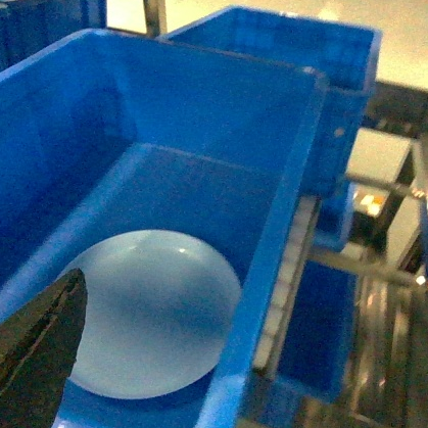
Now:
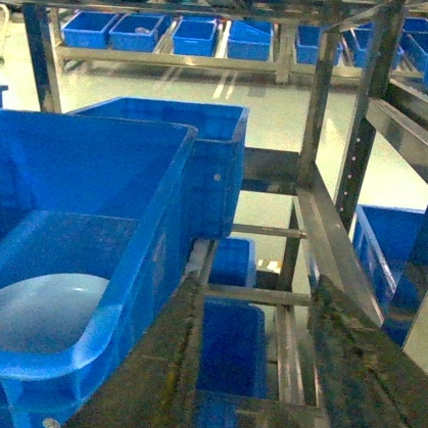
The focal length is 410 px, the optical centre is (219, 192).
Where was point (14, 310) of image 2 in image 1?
[116, 263]
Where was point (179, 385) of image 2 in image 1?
on the gripper
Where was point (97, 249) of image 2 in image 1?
[198, 199]
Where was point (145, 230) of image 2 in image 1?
[270, 247]
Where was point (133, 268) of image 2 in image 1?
[257, 313]
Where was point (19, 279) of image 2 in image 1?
[121, 225]
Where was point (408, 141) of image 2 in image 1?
out of view
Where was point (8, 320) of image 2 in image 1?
[110, 274]
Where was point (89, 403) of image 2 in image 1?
on the gripper
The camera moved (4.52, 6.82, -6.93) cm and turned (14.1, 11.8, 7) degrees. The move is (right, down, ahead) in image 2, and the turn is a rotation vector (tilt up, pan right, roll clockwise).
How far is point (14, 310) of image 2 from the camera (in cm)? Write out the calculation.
In image 1: (116, 263)
Lens distortion: small
With the camera's turn undone = (116, 263) rotated by (-14.1, -11.8, -7) degrees = (24, 405)
Disparity in y = 405 - 310 = 95 px
Pixels from centre = 405 - 192 = 213 px
Depth = (focal length × move down - pixels from centre × move ahead) / disparity = (410 × 6.82 - 213 × (-6.93)) / 95 = (2796.2 - (-1476.09)) / 95 = 4272.29 / 95 = 45.0 cm
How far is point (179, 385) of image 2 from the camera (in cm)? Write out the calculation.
In image 1: it moves with the camera, so can't triangulate
Depth by eye ≈ 7.1 cm
